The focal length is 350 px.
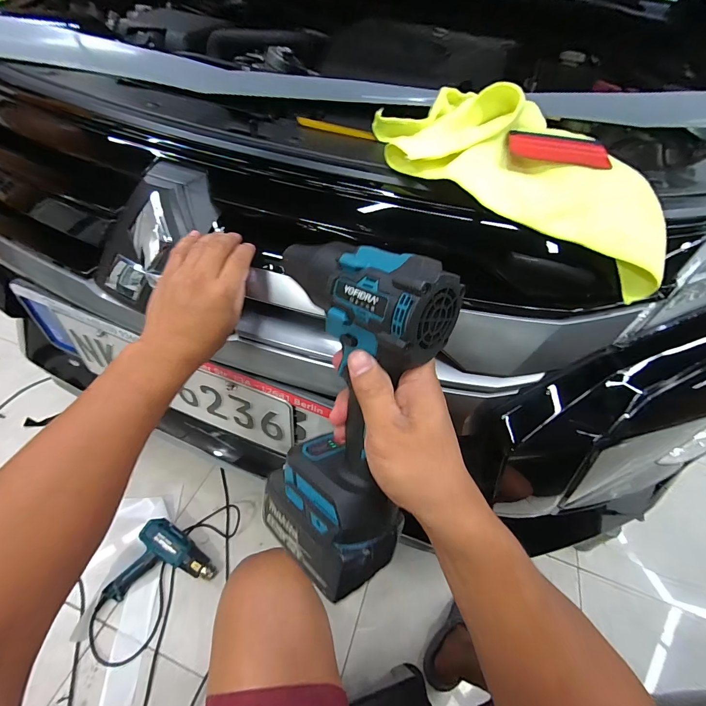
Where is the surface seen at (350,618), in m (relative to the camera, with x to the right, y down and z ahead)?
(-0.006, 0.704, 0.919)

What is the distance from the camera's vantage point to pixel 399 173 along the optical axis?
14.55 inches

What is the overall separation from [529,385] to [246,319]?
0.331 metres

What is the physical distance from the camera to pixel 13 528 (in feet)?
0.721

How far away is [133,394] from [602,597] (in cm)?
132.7

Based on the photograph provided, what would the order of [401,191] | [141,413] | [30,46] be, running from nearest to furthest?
1. [141,413]
2. [401,191]
3. [30,46]

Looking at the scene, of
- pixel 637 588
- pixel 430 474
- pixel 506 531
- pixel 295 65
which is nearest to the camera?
pixel 430 474

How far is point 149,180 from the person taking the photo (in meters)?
0.371

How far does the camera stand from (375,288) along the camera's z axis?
215 mm

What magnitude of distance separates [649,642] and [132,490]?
1.573 metres

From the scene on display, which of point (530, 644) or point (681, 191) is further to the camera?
point (681, 191)

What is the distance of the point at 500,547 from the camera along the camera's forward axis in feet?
0.708

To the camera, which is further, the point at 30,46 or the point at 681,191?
the point at 30,46

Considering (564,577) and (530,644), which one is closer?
(530,644)

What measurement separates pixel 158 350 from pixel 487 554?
0.971ft

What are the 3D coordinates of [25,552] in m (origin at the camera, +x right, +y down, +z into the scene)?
(-0.209, 0.128, 0.221)

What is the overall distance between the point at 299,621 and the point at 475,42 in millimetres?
1130

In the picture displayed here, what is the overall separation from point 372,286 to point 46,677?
3.876 ft

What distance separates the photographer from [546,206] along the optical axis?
337 millimetres

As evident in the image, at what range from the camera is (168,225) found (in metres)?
0.373

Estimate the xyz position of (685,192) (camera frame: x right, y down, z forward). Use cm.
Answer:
(36.8, -17.7, 38.3)

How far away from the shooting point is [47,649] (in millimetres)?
800

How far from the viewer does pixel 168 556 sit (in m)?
0.933
